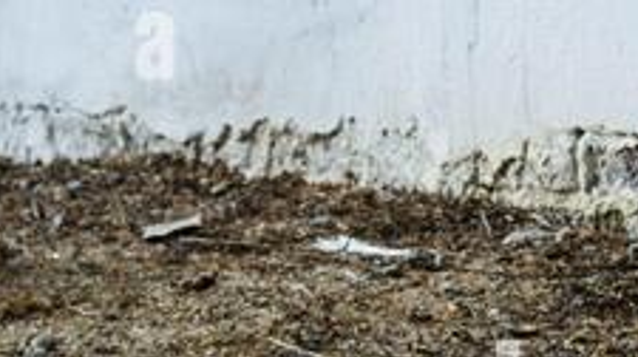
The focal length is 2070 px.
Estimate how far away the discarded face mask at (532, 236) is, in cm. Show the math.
Opposite edges: (502, 240), (571, 230)
True size ≈ 20.8 cm
Size in the image = √((571 − 502)² + (240 − 230)²) = 70 px
Depth = focal length × true size ÷ size in the image = 2070 × 20.8 ÷ 70 = 615.1 cm
